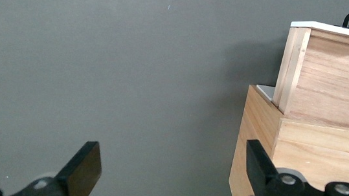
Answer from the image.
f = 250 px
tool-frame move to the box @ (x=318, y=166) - right: 21.0 cm, down: 12.0 cm, forward: 21.7 cm
